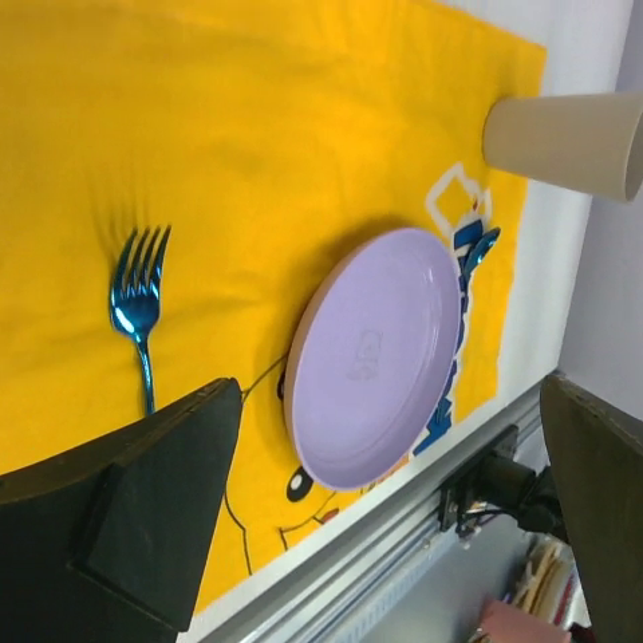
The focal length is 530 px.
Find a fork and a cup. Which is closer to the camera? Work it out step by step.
Fork: at (137, 303), depth ≈ 24.2 cm
Cup: at (572, 142), depth ≈ 41.0 cm
Compare the depths: 24.2 < 41.0
Answer: fork
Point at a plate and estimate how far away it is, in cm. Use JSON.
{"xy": [375, 355], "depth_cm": 41.2}
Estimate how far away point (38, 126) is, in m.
0.191
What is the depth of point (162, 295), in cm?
25.2
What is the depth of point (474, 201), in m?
0.477
